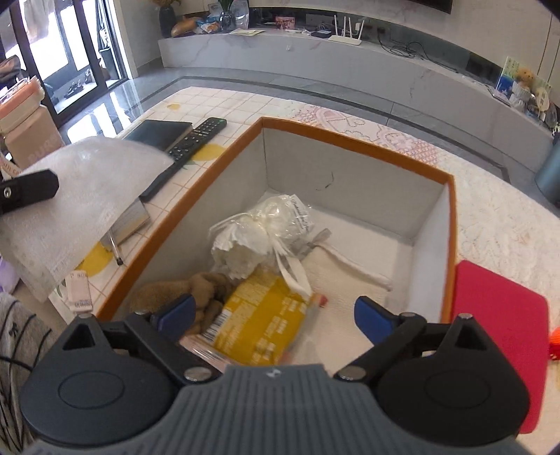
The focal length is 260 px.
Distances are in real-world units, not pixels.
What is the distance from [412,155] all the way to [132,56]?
233.3 centimetres

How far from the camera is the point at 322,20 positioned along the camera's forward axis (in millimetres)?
1229

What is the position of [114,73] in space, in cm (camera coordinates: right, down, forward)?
(-148.3, -148.7, 170.9)

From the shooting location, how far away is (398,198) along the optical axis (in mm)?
248

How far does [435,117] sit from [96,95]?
2.543m

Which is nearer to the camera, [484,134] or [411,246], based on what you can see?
[411,246]

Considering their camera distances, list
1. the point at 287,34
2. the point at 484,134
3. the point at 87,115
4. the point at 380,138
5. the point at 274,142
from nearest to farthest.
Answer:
the point at 274,142, the point at 380,138, the point at 484,134, the point at 287,34, the point at 87,115

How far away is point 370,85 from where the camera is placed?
1.273m

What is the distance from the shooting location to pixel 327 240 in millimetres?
284

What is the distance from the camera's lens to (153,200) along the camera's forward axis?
33.6 centimetres

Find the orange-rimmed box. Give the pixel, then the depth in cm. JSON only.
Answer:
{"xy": [353, 149], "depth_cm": 23.0}

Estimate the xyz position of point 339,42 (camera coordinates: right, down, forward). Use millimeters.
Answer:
(349, -1087, 1151)

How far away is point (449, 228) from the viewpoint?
171mm

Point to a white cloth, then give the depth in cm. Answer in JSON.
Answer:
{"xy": [346, 280], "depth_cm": 25.7}

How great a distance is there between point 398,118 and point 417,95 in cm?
23.3

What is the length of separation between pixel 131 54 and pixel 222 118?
2.072 metres

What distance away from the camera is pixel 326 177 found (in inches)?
10.73

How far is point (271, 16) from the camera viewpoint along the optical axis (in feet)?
4.417

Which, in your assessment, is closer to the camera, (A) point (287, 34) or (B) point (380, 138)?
(B) point (380, 138)

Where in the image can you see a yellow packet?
[258,319]
